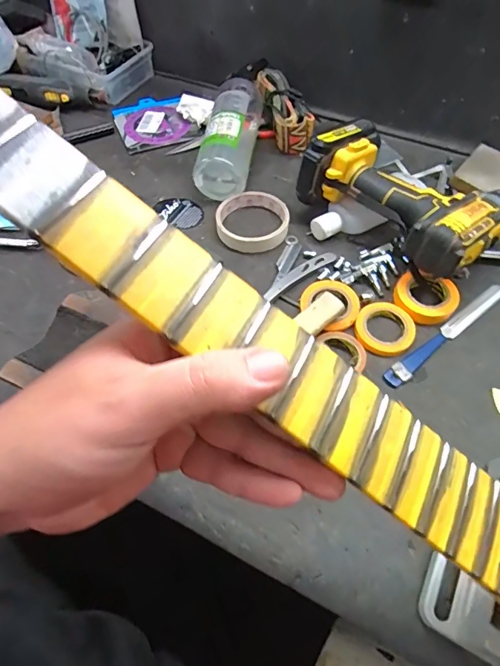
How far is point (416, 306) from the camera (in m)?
0.425
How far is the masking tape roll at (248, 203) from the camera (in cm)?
50.0
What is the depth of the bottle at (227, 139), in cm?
55.3
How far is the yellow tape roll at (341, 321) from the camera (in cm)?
43.3
